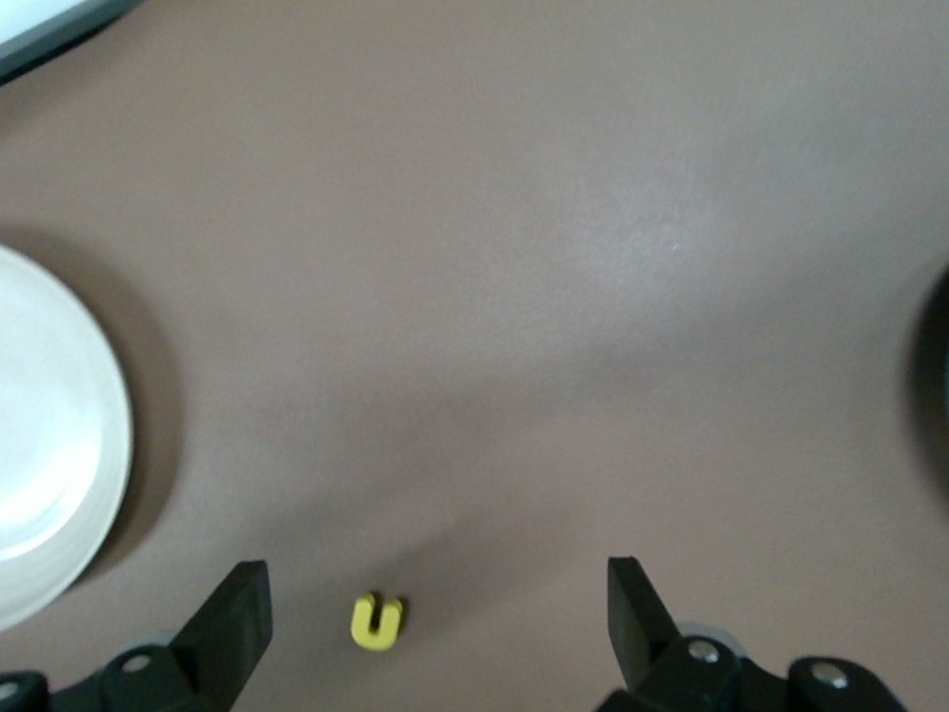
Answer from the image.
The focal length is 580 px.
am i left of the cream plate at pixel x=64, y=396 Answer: no
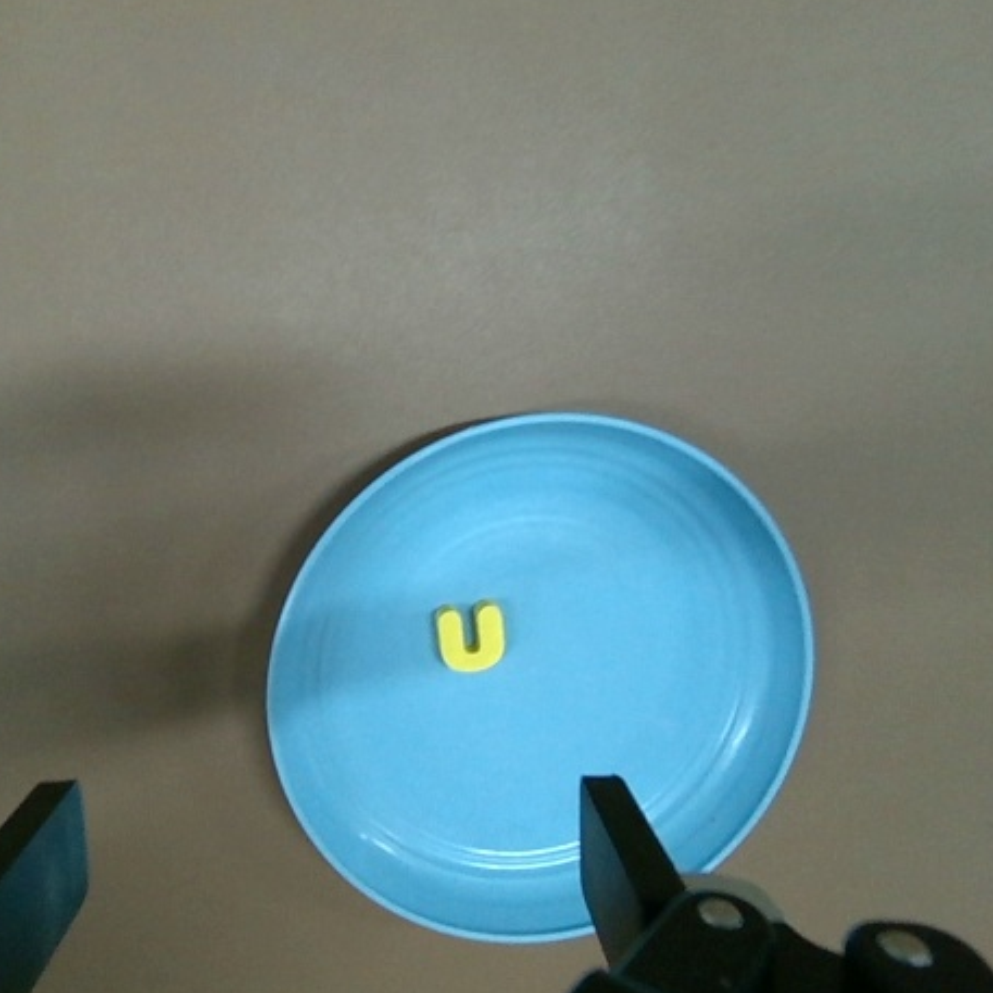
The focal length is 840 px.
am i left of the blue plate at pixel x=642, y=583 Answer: yes
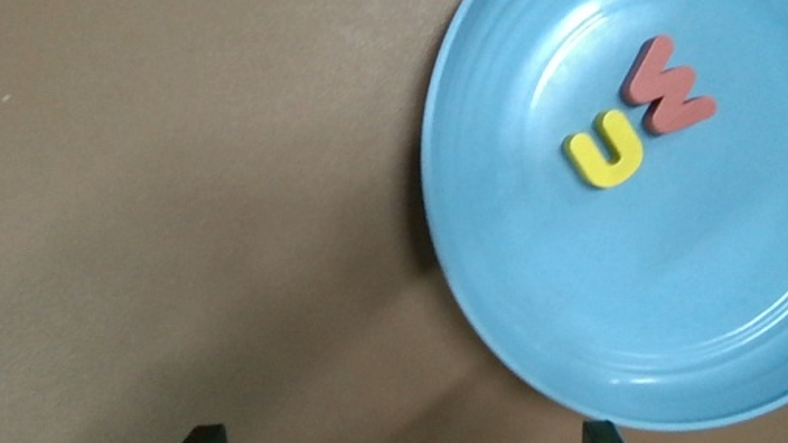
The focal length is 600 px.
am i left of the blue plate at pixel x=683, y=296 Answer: yes
